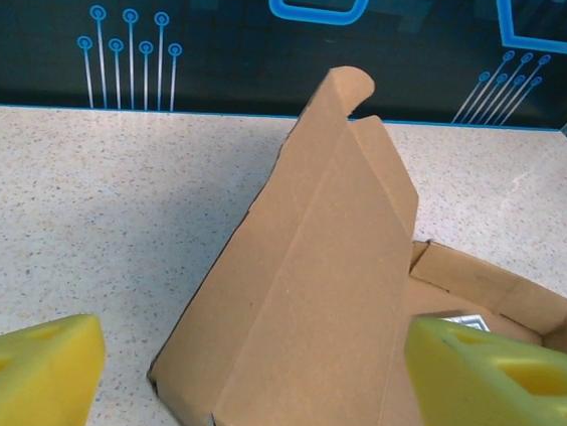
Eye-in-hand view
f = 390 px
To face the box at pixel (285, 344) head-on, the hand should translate 0.019 metres right and 0.113 metres down.
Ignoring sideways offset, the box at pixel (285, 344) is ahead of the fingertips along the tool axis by 0.099 metres.
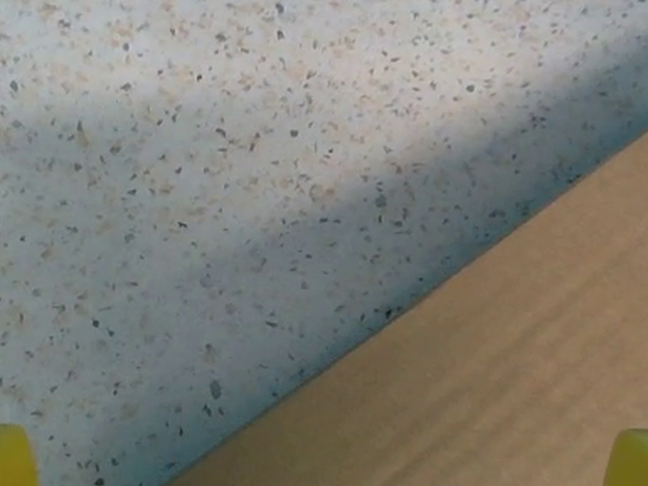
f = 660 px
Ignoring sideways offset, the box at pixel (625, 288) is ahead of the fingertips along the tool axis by 0.091 metres.
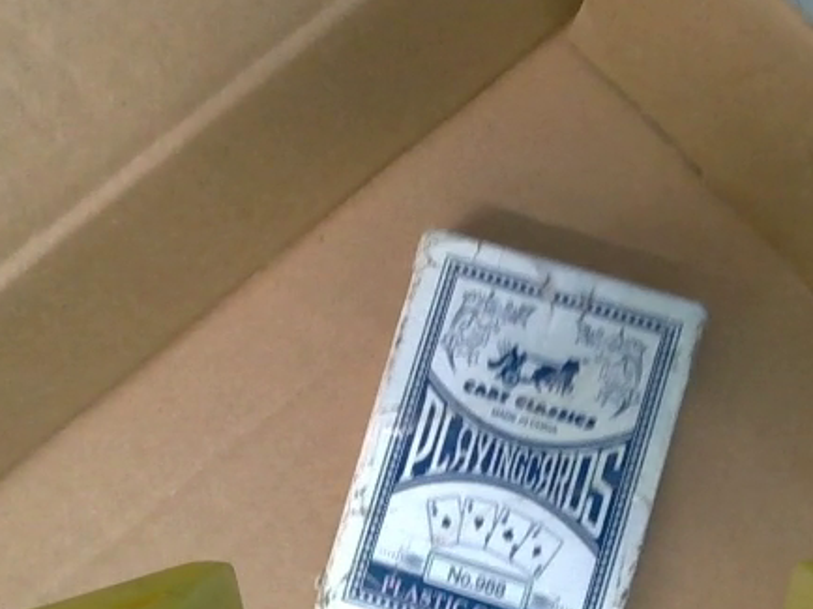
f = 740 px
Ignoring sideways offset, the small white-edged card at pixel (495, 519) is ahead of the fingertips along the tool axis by 0.057 metres.
